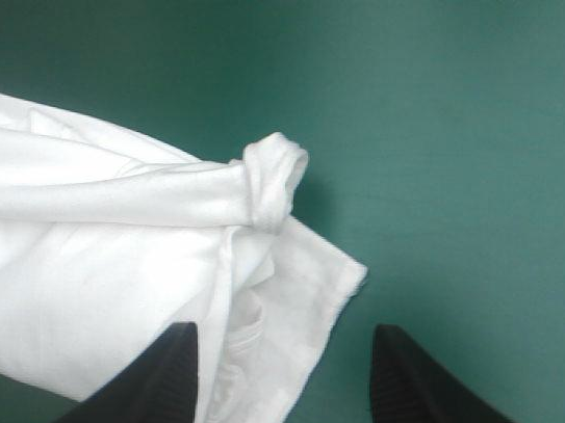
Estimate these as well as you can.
- My fingers vs the white cloth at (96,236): how far apart, left to right? Answer in centimetres.
= left by 9.9
- What's the z-distance of the white cloth from the camera? Answer in centimetres. Leave out the unit.
= 27.5
